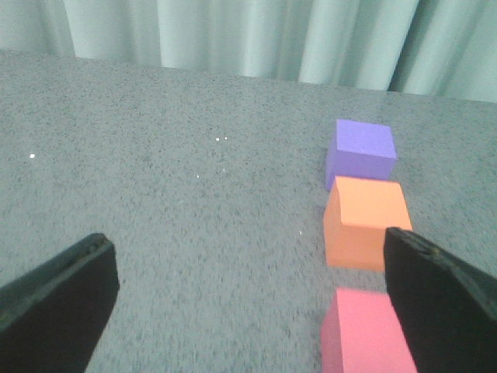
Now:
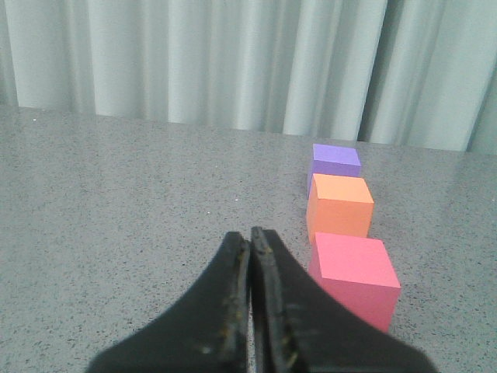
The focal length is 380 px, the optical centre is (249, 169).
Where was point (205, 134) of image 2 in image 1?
[205, 86]
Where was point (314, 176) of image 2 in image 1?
[337, 179]
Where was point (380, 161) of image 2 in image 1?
[415, 124]
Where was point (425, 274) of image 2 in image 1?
hidden
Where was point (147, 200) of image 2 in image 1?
[134, 198]
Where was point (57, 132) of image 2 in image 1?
[30, 88]
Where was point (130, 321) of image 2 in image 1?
out of view
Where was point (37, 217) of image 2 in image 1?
[2, 228]
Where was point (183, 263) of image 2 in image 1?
[174, 300]
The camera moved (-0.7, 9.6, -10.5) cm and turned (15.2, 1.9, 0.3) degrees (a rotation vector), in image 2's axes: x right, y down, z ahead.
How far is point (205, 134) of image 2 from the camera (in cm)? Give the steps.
Same point in image 1: (205, 86)
Lens distortion: small
Corrected for the turn = (205, 86) rotated by (-15.2, -1.9, -0.3) degrees = (193, 188)
Shift in y = 188 - 134 = 54 px
Pixels from centre = 188 - 169 = 19 px
Depth = (focal length * move down - pixels from centre * move ahead) / shift = (380 * 9.6 - 19 * (-10.5)) / 54 = (3648 - (-199.5)) / 54 = 3847.5 / 54 = 71.2 cm
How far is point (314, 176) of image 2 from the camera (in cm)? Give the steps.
Same point in image 1: (337, 179)
Lens distortion: small
Corrected for the turn = (337, 179) rotated by (-15.2, -1.9, -0.3) degrees = (328, 282)
Shift in y = 282 - 176 = 106 px
Pixels from centre = 282 - 169 = 113 px
Depth = (focal length * move down - pixels from centre * move ahead) / shift = (380 * 9.6 - 113 * (-10.5)) / 106 = (3648 - (-1186.5)) / 106 = 4834.5 / 106 = 45.6 cm
